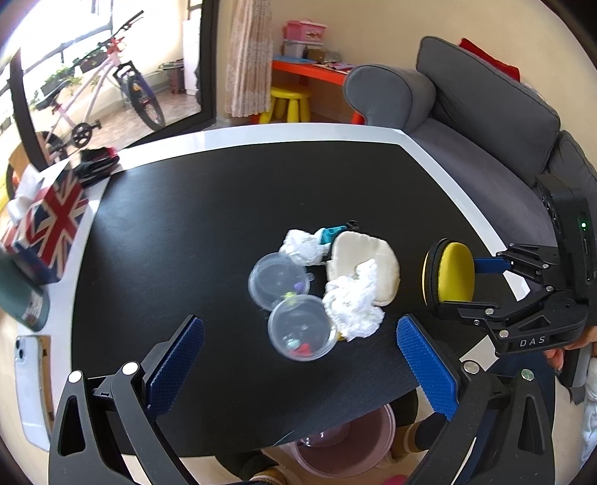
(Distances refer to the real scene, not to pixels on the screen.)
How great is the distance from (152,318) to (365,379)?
0.722ft

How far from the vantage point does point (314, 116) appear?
1.535m

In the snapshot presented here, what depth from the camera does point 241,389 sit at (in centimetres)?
16.9

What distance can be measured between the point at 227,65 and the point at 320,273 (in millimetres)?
1350

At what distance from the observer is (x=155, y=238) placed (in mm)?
256

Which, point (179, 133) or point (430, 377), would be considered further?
point (179, 133)

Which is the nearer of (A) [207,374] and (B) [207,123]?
(A) [207,374]

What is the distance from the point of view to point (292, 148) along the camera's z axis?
0.412 meters

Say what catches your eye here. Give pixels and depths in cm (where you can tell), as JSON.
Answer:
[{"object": "cream pouch", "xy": [365, 255], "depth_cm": 23.6}, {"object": "phone", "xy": [31, 380]}, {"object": "Union Jack tissue box", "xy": [48, 224]}, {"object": "grey sofa", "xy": [488, 122]}, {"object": "pink bin", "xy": [336, 448], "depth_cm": 40.0}]

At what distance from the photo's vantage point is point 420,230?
0.319 meters

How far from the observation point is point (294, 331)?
19.1 cm

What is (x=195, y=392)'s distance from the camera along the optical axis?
6.29 inches

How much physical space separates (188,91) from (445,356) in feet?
8.389

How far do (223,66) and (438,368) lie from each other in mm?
1521

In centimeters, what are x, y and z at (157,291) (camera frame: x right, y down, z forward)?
(-15.1, 5.1, 21.4)

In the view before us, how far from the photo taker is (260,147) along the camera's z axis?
1.326 feet

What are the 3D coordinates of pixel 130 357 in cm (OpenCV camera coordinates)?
(-16.7, 11.0, 16.5)

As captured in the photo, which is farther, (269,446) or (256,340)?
(256,340)
